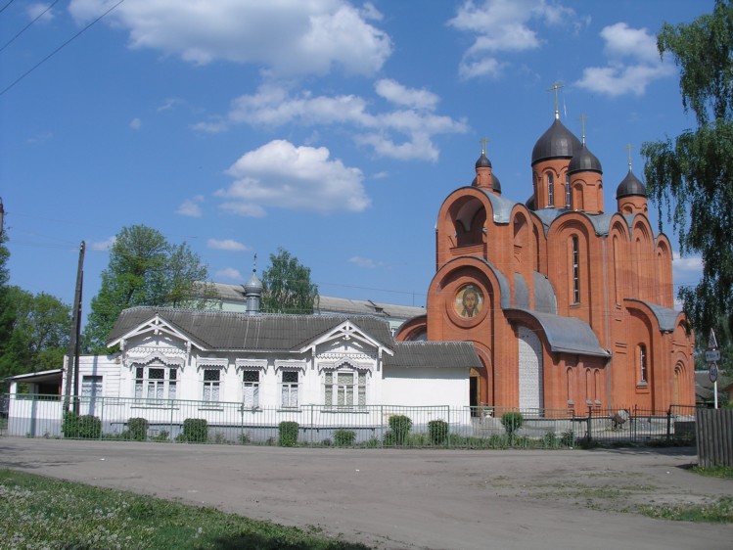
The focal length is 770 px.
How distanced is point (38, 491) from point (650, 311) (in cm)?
3948

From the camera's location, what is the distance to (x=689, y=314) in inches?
887

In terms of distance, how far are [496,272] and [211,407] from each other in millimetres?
17359

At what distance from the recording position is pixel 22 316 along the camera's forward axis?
5945 cm

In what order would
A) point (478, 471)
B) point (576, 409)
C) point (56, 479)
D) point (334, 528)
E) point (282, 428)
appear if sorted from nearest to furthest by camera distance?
1. point (334, 528)
2. point (56, 479)
3. point (478, 471)
4. point (282, 428)
5. point (576, 409)

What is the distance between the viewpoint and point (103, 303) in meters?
46.8

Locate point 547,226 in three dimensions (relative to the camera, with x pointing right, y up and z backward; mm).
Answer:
(10990, 2940, -46931)

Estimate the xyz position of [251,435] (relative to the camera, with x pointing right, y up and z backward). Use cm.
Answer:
(-421, -587, -2821)

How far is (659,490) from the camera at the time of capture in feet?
49.0

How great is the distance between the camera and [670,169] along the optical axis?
874 inches

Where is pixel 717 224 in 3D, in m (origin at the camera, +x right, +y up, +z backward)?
(9.81, 1.41, -21.59)

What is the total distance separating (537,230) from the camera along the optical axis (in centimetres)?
4599

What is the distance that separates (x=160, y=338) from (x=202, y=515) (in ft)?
64.8

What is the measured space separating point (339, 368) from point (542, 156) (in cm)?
2643

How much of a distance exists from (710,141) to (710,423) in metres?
7.57

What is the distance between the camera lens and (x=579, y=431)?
28.8 meters

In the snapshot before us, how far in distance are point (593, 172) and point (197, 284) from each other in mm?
30744

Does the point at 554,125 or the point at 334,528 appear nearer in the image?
the point at 334,528

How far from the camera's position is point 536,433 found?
102 ft

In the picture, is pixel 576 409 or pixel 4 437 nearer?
pixel 4 437

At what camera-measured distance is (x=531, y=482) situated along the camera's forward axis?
16.3m

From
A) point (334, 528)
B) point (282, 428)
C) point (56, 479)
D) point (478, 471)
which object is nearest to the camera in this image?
point (334, 528)

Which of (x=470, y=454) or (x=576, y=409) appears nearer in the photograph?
(x=470, y=454)
